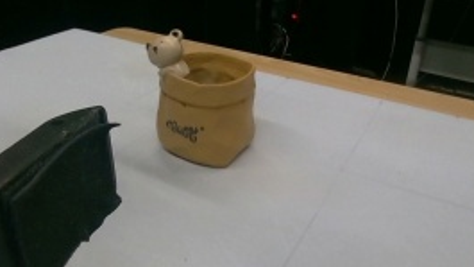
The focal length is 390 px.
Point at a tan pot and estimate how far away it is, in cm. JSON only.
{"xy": [206, 110], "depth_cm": 29.9}
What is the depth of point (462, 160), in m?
0.34
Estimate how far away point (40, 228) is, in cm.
6.4
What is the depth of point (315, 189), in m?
0.30
